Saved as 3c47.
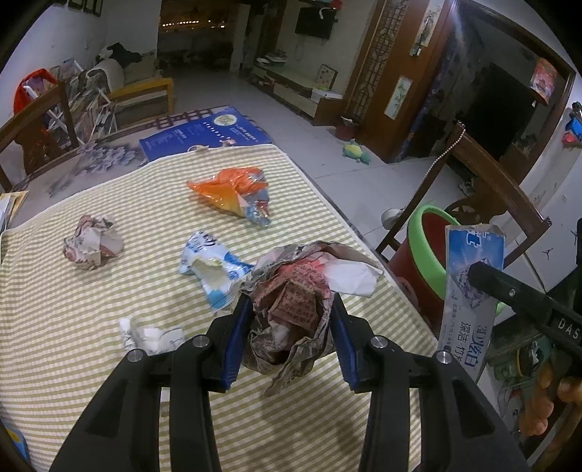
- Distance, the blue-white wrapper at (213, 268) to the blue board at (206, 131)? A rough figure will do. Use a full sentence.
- The distance of the blue-white wrapper at (213, 268) from the blue board at (206, 131) is about 37 centimeters.
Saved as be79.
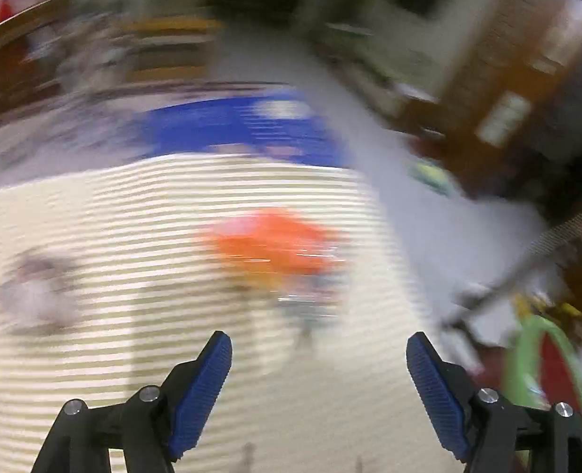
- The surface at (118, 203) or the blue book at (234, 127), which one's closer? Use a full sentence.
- From the camera's viewpoint, the closer of the blue book at (234, 127) and the surface at (118, 203) is the surface at (118, 203).
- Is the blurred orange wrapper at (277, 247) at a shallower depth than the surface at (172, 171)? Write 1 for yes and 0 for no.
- 1
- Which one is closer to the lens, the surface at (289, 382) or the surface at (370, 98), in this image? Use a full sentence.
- Between the surface at (289, 382) and the surface at (370, 98), the one closer to the camera is the surface at (289, 382).
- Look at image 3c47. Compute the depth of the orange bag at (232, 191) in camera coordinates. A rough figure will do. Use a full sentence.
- From the lens, the orange bag at (232, 191) is about 29 centimeters away.
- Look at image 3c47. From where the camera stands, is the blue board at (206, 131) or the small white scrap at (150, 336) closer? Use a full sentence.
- Of the blue board at (206, 131) and the small white scrap at (150, 336), the shallower in depth is the small white scrap.
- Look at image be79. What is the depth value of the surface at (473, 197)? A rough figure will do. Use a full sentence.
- The distance from the camera to the surface at (473, 197) is 203 centimeters.
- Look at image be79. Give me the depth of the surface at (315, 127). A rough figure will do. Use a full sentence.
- The z-distance from the camera to the surface at (315, 127) is 43 centimeters.
